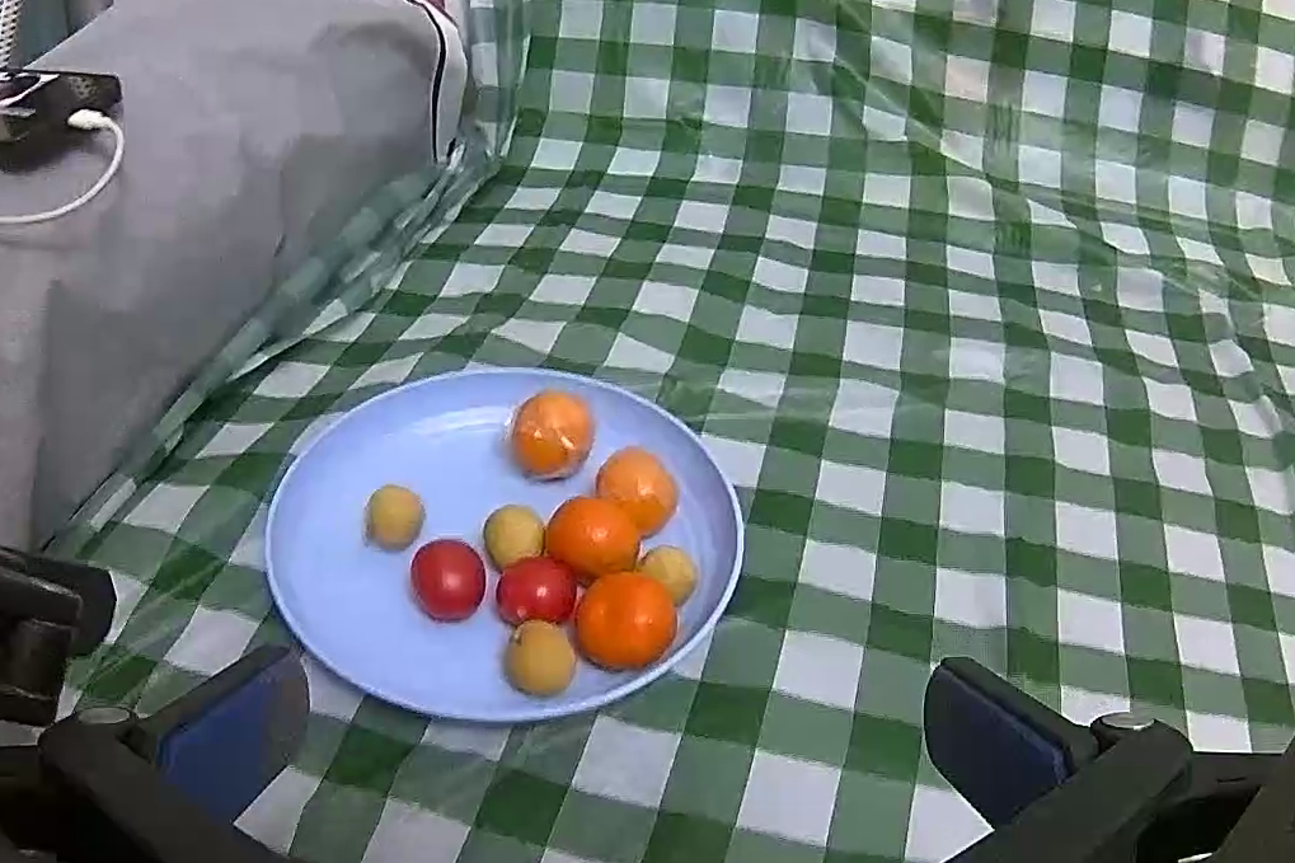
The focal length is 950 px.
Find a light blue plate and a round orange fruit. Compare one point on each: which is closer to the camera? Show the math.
Light blue plate: at (431, 436), depth ~ 44.4 cm
Round orange fruit: at (628, 614), depth ~ 34.4 cm
Comparison: 34.4 < 44.4
Closer: round orange fruit
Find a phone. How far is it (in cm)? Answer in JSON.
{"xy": [6, 121], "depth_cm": 36.1}
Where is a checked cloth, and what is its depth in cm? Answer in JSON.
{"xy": [1094, 132], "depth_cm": 61.6}
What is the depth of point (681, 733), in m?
0.337
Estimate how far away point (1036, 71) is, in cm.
61.2
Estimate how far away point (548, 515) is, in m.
0.412
